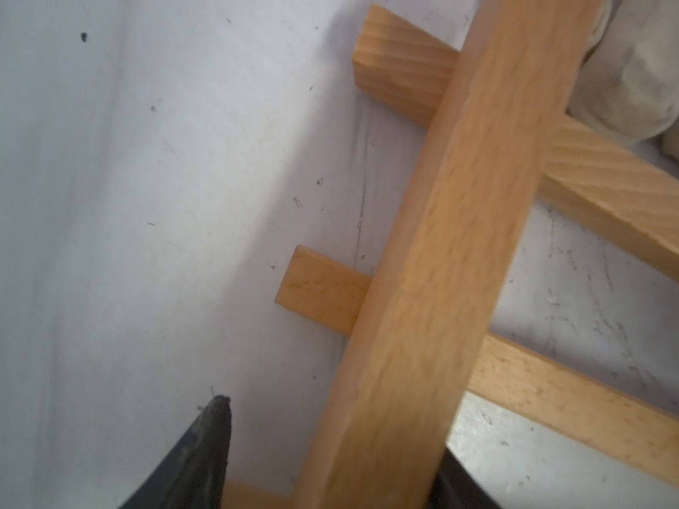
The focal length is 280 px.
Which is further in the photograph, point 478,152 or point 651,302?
point 651,302

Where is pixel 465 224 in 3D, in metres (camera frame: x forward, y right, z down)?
(0.073, 0.030, -0.007)

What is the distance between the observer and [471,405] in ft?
0.370

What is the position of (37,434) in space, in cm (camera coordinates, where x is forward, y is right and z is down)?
(9.8, -11.4, 6.4)

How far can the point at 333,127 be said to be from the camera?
11.2 cm

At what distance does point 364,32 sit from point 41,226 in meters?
0.138

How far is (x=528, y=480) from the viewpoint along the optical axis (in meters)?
0.114

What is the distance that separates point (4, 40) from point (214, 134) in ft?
0.308

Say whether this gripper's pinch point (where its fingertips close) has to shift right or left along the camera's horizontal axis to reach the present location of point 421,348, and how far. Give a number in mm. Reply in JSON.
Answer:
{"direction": "right", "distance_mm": 28}

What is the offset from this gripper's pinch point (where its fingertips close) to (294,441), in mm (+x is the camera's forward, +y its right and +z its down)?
(11, -9, 16)

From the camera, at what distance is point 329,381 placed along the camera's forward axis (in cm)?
10.8

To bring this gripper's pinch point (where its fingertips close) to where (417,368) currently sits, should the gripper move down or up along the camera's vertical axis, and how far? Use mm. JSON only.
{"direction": "up", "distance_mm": 24}

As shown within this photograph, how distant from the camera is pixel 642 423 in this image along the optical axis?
106 millimetres

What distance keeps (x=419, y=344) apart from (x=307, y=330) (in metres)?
0.050

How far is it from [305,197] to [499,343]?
0.271 feet

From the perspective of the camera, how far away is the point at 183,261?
0.345 feet

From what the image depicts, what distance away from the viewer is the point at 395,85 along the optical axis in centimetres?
9.8

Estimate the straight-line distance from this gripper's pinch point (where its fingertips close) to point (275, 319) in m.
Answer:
0.033

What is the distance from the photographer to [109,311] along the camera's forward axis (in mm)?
102

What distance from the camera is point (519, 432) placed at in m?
0.114

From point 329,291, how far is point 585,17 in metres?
0.096

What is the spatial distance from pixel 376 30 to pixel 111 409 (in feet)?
0.522

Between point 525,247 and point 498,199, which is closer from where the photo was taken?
point 498,199

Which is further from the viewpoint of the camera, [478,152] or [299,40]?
[299,40]

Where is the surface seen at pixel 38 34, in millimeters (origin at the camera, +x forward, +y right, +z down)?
(104, -122, -84)
